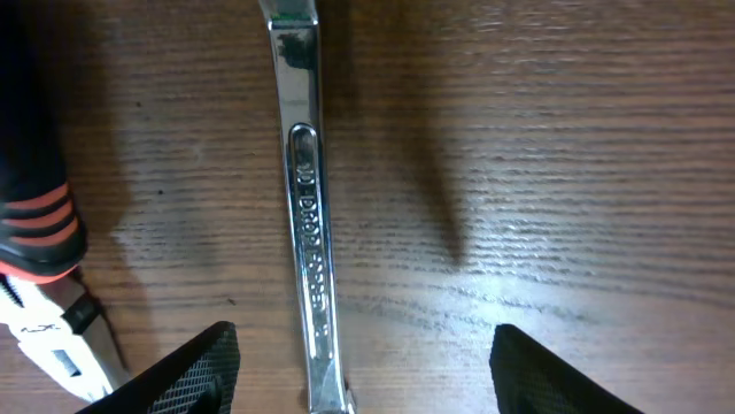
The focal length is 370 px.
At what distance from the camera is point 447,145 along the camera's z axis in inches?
3.69

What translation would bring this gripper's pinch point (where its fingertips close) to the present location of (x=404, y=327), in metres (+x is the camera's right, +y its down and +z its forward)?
(0.013, 0.005, 0.026)

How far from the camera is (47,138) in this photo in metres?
0.087

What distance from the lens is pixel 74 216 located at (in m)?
0.097

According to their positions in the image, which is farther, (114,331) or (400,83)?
(114,331)

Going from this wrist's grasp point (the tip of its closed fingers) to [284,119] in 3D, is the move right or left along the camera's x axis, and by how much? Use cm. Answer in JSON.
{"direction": "left", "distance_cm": 1.9}

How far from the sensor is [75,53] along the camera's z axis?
83 millimetres

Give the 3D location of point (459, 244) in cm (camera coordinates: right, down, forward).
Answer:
(2.7, 1.1, 10.7)

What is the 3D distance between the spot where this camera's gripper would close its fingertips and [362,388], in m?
0.050

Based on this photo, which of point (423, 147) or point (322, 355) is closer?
point (423, 147)

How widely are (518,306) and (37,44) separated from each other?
0.143m

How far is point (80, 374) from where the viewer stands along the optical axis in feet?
0.367

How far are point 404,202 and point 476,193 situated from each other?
0.019m

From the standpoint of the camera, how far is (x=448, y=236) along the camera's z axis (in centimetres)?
10.6

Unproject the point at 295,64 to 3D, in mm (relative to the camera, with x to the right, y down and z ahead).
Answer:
(-15, -31, 83)

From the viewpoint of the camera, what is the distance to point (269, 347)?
125 mm

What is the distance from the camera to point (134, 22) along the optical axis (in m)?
0.080

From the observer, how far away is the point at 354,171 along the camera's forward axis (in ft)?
0.317

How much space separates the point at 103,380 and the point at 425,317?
0.102 m

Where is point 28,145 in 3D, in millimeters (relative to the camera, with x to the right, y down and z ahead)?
(-75, -13, 82)

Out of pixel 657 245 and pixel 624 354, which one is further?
pixel 624 354

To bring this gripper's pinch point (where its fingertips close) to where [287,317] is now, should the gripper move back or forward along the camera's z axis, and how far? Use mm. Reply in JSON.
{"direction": "forward", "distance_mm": 24}

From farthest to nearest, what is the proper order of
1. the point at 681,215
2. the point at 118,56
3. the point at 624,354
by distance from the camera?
the point at 624,354
the point at 681,215
the point at 118,56

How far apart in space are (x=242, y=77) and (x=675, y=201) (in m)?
0.118

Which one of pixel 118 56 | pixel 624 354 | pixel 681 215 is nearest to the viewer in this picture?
pixel 118 56

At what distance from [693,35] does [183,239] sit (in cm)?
13.6

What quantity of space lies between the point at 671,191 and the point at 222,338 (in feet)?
0.400
